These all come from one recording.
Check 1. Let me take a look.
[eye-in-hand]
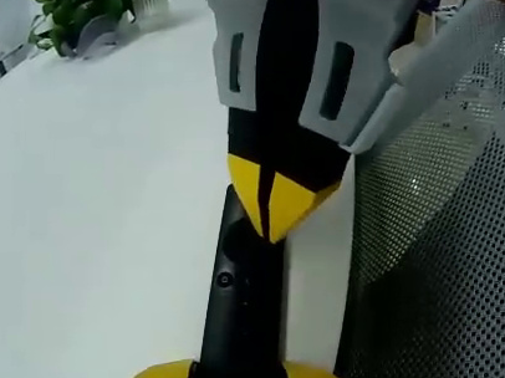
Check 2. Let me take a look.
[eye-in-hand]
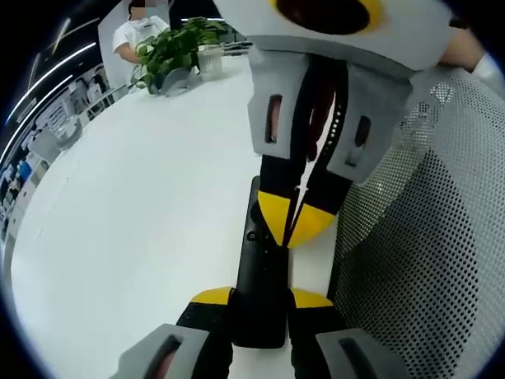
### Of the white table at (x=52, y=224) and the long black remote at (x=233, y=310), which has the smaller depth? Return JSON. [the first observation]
{"result": "long black remote"}

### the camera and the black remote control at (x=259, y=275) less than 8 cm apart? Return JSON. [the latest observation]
{"result": false}

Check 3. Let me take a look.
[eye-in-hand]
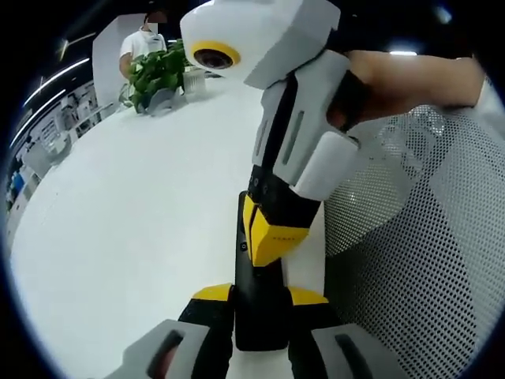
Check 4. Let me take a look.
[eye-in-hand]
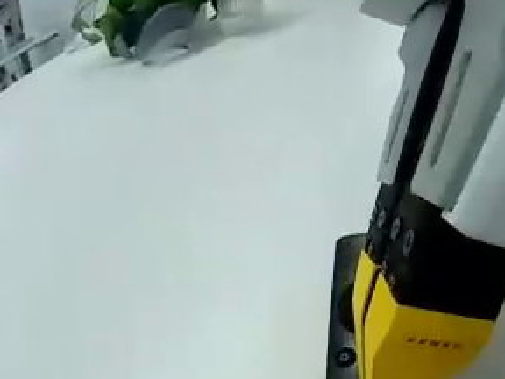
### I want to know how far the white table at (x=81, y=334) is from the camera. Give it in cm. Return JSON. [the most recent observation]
{"result_cm": 17.3}

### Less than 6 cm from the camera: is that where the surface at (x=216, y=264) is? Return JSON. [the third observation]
{"result": false}

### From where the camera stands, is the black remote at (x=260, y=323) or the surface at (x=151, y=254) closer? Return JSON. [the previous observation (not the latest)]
{"result": "black remote at (x=260, y=323)"}

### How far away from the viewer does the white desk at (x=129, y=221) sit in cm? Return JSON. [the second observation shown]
{"result_cm": 16.7}

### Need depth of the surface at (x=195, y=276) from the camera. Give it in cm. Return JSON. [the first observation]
{"result_cm": 14.4}

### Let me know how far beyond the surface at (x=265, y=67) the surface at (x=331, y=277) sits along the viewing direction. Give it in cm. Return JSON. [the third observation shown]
{"result_cm": 7.0}

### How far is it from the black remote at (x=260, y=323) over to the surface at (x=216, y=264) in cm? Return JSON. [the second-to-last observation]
{"result_cm": 6.6}

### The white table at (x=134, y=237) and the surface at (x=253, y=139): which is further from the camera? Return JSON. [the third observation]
{"result": "surface at (x=253, y=139)"}

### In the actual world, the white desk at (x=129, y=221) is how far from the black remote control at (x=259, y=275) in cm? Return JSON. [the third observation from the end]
{"result_cm": 16.1}

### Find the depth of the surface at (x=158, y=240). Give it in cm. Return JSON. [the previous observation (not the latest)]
{"result_cm": 14.6}

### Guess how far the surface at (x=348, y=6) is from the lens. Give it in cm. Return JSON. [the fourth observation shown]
{"result_cm": 80.3}

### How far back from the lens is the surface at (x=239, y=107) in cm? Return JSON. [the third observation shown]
{"result_cm": 43.9}

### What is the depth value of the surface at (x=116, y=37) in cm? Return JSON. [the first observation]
{"result_cm": 45.9}

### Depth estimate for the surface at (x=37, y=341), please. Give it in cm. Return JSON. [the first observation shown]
{"result_cm": 10.6}

